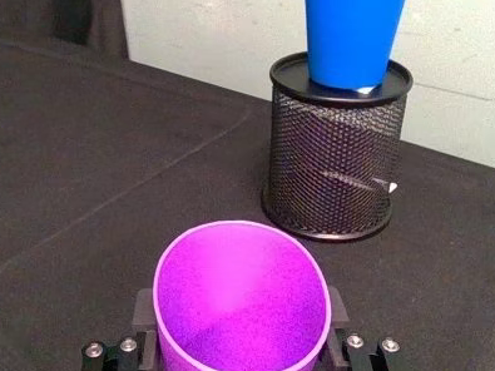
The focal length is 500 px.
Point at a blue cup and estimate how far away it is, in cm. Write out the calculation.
Position in the image: (359, 5)
Edge pixels: (306, 10), (402, 10)
Size in pixels = 402 - 306 = 96 px
Actual size ~ 5.1 cm
Distance from the camera = focal length * actual size / size in pixels = 500 * 5.1 / 96 = 26.6 cm
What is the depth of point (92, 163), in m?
0.404
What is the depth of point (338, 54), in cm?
27.4
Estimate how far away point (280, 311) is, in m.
0.166
